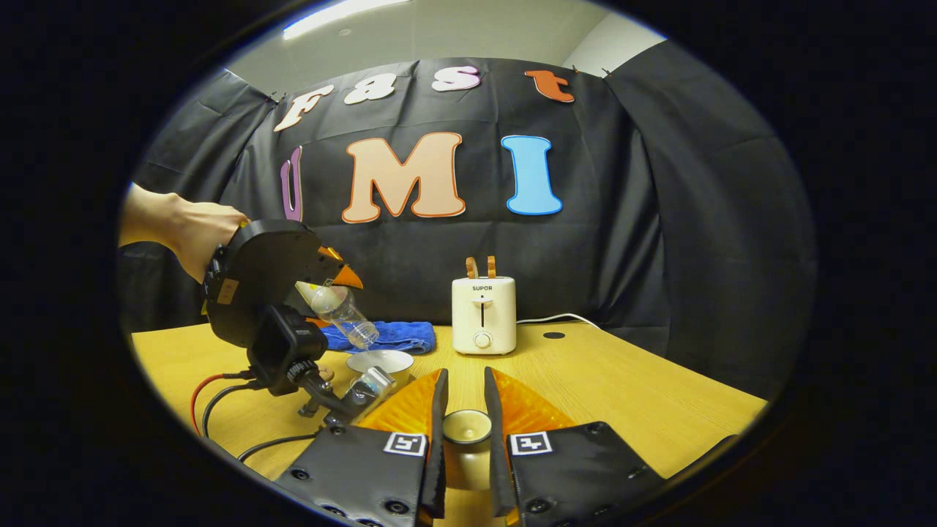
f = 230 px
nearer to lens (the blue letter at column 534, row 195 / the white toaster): the white toaster
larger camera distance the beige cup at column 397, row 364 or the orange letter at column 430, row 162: the orange letter
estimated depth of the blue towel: 0.471 m
